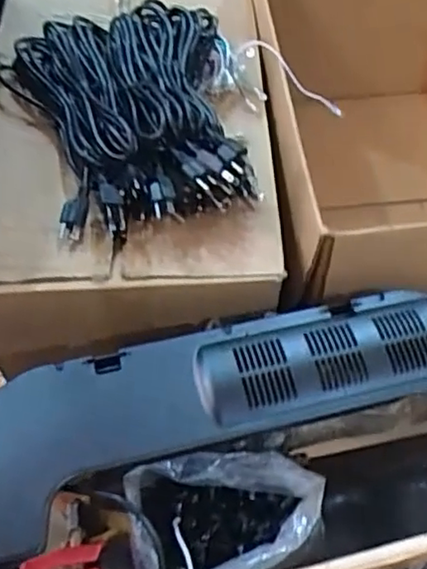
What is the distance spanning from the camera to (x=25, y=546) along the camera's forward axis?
525 millimetres

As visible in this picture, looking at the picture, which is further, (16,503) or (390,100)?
(390,100)

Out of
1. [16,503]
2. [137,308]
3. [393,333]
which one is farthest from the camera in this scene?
[137,308]

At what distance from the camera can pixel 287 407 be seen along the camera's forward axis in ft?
1.888

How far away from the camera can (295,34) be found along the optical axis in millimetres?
1140

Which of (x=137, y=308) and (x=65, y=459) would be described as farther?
(x=137, y=308)

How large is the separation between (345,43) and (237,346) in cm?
72.3

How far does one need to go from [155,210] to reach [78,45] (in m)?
0.287

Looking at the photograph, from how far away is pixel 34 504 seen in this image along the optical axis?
542mm

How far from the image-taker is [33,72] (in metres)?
0.824

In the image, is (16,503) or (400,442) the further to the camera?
(400,442)

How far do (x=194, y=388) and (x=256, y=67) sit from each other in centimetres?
44.4

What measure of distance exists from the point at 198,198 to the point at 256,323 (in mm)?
154

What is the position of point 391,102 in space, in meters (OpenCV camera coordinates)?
(0.331, -0.338, 1.181)

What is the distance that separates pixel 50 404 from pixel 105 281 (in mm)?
138

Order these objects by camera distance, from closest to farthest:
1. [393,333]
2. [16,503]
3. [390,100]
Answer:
[16,503], [393,333], [390,100]

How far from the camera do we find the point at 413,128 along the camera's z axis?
1.142 m

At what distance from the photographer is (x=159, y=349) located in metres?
0.619

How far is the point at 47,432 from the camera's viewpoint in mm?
578

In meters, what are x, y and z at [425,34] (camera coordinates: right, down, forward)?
(0.367, -0.433, 1.100)

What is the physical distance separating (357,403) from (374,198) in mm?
556

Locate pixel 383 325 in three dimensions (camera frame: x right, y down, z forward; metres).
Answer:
(0.165, 0.040, 0.617)

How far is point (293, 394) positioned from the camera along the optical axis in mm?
583
